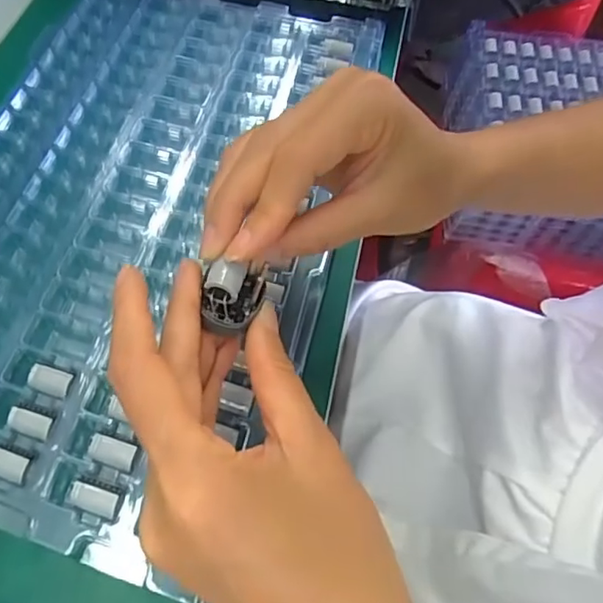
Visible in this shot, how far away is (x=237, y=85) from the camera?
36.5cm

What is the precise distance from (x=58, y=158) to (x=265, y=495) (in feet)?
0.820

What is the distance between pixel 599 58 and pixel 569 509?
1.672 feet

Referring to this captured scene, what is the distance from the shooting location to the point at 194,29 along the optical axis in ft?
1.222

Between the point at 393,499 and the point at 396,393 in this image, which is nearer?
the point at 393,499

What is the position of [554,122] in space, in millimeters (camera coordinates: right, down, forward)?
(135, -99, 316)

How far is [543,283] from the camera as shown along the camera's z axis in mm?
657

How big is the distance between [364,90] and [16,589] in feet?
0.854

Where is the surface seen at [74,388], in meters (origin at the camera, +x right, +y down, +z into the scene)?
(-0.110, 0.041, 0.264)

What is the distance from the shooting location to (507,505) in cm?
36.8

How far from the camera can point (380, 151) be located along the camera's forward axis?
21.0 centimetres

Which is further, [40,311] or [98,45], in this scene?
[98,45]

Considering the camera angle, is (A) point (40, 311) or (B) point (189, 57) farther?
(B) point (189, 57)

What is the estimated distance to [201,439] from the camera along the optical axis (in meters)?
0.160

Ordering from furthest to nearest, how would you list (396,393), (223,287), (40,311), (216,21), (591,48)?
(591,48), (396,393), (216,21), (40,311), (223,287)

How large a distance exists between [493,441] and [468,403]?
0.032m

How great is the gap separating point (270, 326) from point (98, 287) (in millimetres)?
132

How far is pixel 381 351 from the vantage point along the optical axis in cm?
50.4

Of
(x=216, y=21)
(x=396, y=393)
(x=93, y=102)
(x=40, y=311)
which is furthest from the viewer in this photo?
(x=396, y=393)

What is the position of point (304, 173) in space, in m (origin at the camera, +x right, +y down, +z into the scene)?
(0.000, -0.046, 0.197)

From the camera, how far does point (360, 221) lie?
8.65 inches

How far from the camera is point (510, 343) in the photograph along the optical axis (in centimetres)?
47.2

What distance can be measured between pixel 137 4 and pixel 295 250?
0.938ft
